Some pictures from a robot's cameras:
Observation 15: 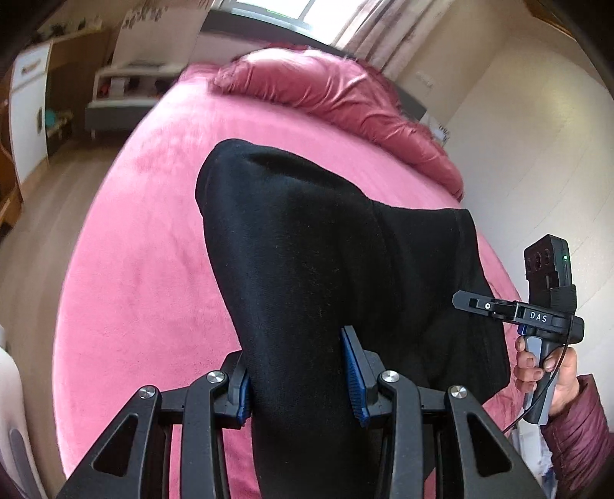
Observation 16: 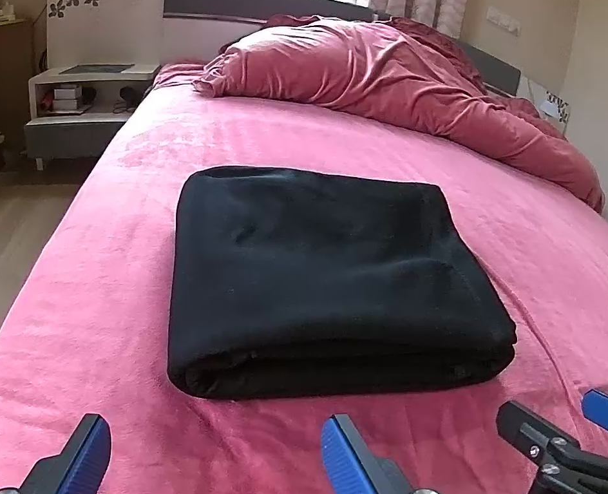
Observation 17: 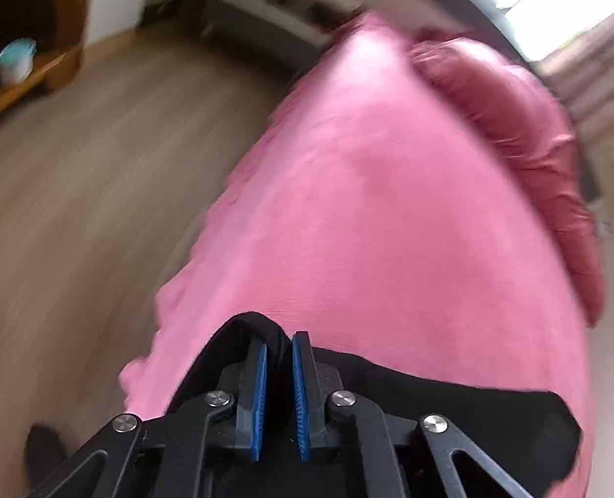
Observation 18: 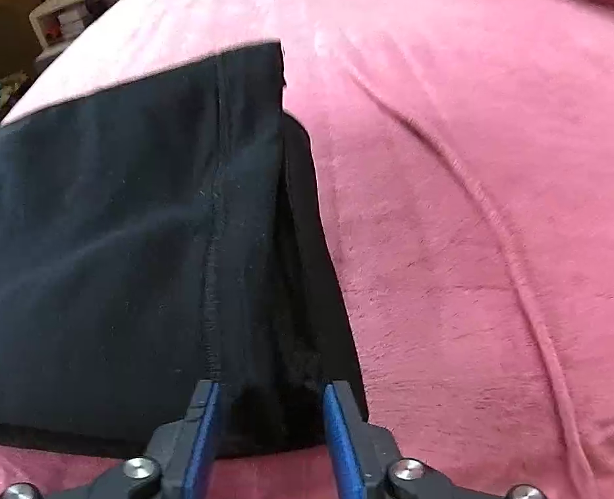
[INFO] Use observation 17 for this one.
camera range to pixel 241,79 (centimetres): 108.3
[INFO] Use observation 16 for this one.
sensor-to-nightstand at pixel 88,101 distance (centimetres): 156.7
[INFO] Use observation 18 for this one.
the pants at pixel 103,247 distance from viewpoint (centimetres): 16.8
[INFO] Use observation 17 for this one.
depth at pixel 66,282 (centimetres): 48.7
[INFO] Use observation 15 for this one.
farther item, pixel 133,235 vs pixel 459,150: pixel 459,150
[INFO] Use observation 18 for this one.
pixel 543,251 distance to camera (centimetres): 22.6
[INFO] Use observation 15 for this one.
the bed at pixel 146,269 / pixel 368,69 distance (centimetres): 181.0
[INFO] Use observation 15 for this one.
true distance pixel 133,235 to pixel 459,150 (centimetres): 257.3
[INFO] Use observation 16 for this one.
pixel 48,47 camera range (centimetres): 148.1
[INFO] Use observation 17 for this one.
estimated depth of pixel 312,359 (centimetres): 9.8
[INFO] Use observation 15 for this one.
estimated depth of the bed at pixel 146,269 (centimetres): 21.5
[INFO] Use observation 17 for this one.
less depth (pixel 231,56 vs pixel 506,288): pixel 506,288
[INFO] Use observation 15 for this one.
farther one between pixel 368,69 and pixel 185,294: pixel 368,69
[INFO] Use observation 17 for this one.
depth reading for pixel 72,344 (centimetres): 44.7
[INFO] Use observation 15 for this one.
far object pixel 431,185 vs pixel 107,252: pixel 431,185
